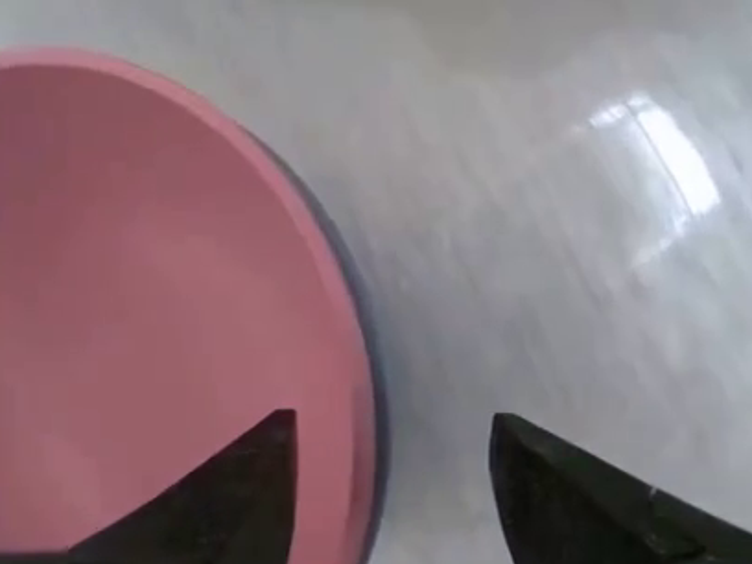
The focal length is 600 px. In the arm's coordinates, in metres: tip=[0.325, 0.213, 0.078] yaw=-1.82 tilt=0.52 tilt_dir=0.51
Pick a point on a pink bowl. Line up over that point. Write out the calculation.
Pink bowl: pixel (52, 297)
Spot straight below the gripper: (467, 398)
Offset right in the image: about -0.118 m
Offset up in the image: about 0.030 m
Image right, in the arm's axes = (cos(yaw), sin(yaw)) = (cos(-1.82), sin(-1.82)) = (-0.247, -0.969)
Image up, in the arm's axes = (-sin(yaw), cos(yaw)) = (0.969, -0.247)
Move = offset right * image right + offset up * image up = -0.118 * (-0.247, -0.969) + 0.030 * (0.969, -0.247) = (0.058, 0.107) m
New position = tip + move = (0.325, 0.213) + (0.058, 0.107) = (0.383, 0.320) m
Distance to move = sqrt(0.058^2 + 0.107^2) = 0.122 m
Lined up before moving (within 0.02 m)? 0.122 >= 0.02, so no
